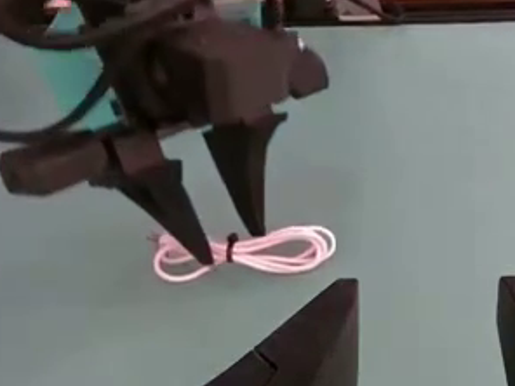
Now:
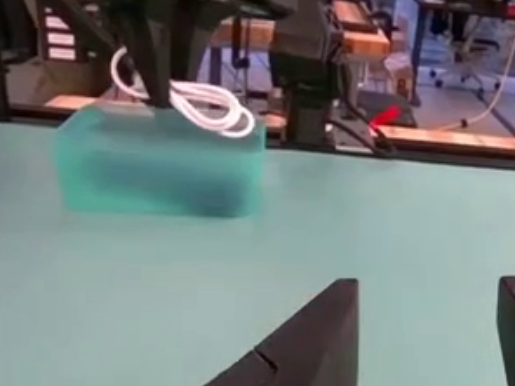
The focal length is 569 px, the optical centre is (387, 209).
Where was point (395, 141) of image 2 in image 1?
[404, 1]
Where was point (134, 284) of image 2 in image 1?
hidden
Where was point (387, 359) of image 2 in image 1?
[413, 256]
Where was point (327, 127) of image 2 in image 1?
out of view
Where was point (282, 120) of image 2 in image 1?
out of view
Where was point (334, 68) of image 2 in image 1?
out of view
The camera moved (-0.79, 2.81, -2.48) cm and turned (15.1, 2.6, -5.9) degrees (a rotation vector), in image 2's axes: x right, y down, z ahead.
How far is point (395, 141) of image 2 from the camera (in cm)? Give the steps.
Match in image 1: (404, 1)
Lens distortion: small
Corrected for the turn = (404, 1) rotated by (-15.1, -2.6, 5.9) degrees = (390, 161)
Shift in y = 161 − 141 = 20 px
Pixels from centre = 161 − 209 = -48 px
Depth = (focal length × move down − pixels from centre × move ahead) ÷ shift = (569 × 2.81 − (-48) × (-2.48)) ÷ 20 = (1598.89 − 119.04) ÷ 20 = 1479.85 ÷ 20 = 74.0 cm
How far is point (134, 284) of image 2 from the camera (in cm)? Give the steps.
Match in image 1: hidden, so can't triangulate
Estimated depth ≈ 41.6 cm
